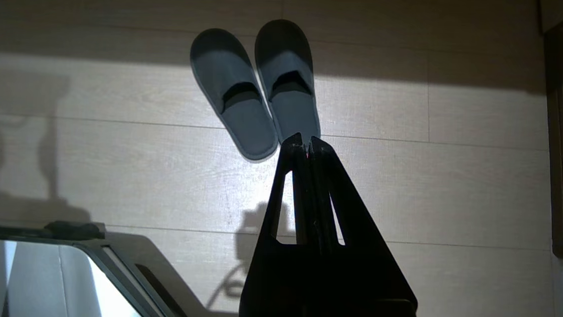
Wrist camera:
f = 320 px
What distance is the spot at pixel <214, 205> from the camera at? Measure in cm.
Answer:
That's 60.6 centimetres.
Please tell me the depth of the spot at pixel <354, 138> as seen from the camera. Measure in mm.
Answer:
I'd say 637 millimetres.
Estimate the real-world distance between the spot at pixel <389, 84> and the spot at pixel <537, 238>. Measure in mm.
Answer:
Roughly 420 millimetres in a straight line.
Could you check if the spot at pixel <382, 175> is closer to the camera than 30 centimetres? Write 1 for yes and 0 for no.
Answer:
0
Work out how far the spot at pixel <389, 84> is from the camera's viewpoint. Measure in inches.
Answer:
Estimated at 25.8 inches.
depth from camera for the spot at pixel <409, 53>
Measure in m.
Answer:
Somewhere near 0.667 metres.
